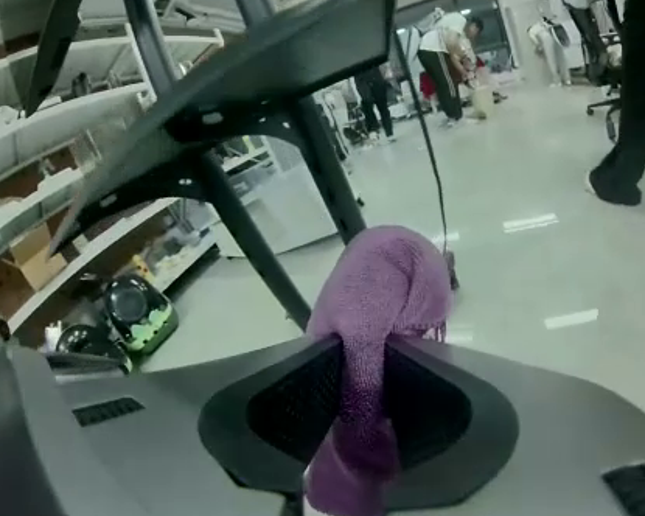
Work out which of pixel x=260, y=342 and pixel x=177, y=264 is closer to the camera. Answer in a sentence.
The nearer to the camera, of pixel x=260, y=342 and pixel x=177, y=264, is pixel x=260, y=342.
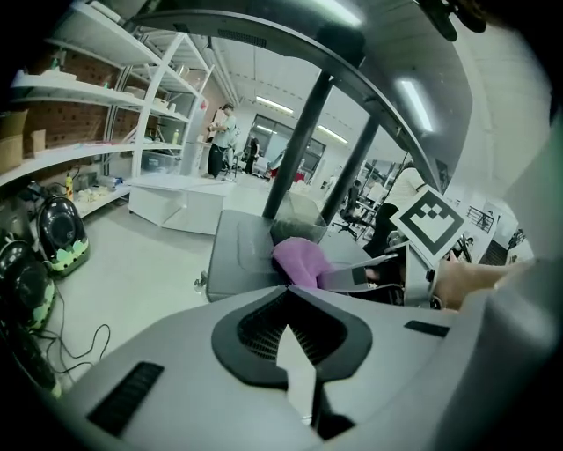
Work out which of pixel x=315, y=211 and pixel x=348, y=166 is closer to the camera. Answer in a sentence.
The nearer to the camera, of pixel x=315, y=211 and pixel x=348, y=166, is pixel x=315, y=211.
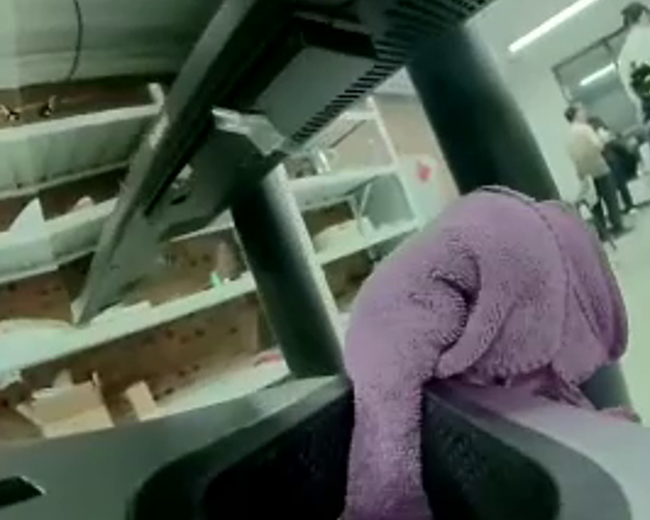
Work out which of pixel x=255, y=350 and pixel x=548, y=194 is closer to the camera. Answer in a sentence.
The nearer to the camera, of pixel x=255, y=350 and pixel x=548, y=194, is pixel x=548, y=194.
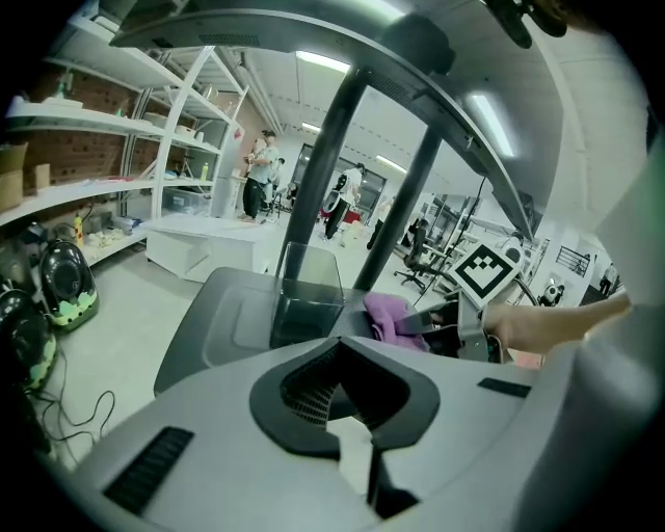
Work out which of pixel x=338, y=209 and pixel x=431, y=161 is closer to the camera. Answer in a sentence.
The nearer to the camera, of pixel x=338, y=209 and pixel x=431, y=161, is pixel x=431, y=161.
